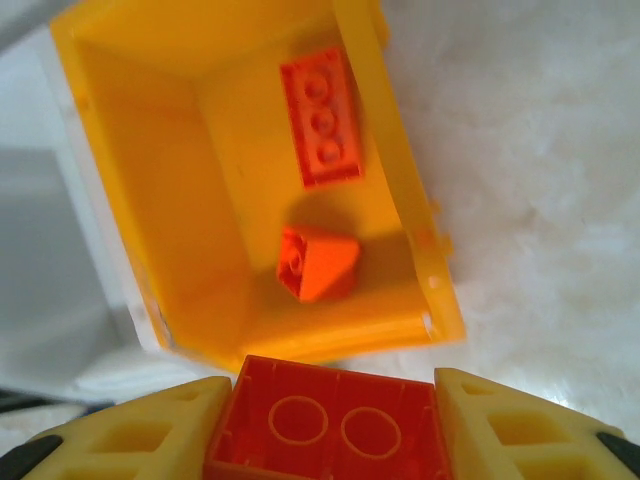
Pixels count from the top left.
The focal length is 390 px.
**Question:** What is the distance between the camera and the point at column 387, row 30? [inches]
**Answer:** 7.4 inches

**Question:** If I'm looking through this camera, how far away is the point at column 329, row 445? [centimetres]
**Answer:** 7.7 centimetres

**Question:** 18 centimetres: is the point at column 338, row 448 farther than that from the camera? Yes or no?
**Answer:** no

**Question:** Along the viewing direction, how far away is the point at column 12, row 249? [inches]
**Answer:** 9.2 inches

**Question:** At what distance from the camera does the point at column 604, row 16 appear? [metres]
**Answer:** 0.164 metres

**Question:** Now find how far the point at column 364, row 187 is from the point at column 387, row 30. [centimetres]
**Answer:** 7.6 centimetres

